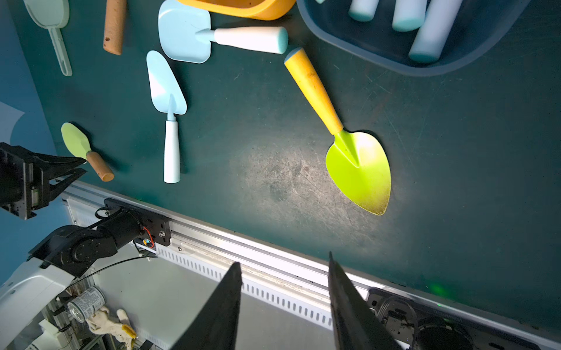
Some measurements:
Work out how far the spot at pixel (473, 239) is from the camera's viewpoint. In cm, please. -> 23.8
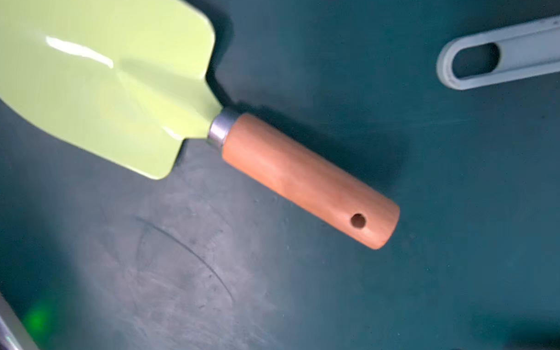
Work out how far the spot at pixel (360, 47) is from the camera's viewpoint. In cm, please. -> 13.5
